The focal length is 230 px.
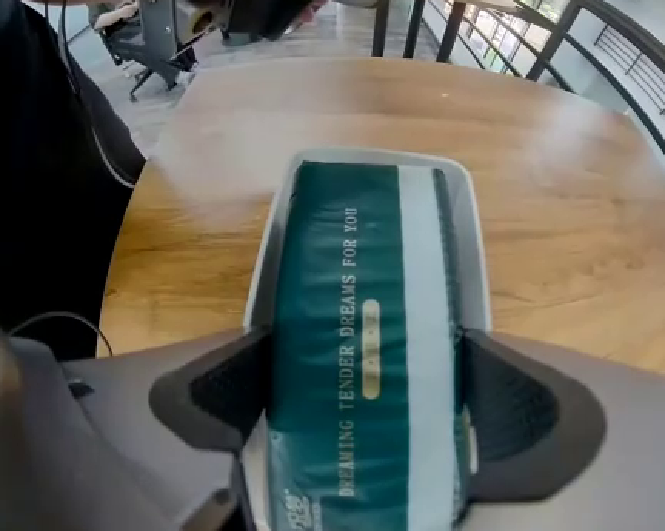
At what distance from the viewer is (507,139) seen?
21.9 centimetres

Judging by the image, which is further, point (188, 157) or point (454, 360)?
point (188, 157)

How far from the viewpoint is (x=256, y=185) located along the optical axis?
0.710 ft

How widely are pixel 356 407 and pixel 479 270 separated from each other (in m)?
0.099

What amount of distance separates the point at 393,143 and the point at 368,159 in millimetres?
101

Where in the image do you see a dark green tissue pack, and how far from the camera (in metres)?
(357, 348), 0.080 metres

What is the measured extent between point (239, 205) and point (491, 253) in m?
0.241

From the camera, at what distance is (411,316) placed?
8.0 cm

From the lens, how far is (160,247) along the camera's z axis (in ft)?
0.669

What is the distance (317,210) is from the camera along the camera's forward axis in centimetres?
9.6

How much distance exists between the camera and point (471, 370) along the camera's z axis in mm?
74

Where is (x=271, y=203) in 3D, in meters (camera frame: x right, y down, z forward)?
(-0.058, -0.056, 0.211)

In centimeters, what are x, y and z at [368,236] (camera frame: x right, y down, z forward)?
(1.4, -1.1, 9.1)

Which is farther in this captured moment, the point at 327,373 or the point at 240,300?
the point at 240,300

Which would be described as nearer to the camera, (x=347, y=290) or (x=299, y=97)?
(x=347, y=290)

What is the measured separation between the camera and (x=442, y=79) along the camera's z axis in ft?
0.824

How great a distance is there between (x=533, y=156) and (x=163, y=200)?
44.2 cm

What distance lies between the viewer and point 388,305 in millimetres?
82

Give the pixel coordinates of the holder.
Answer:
(382,159)
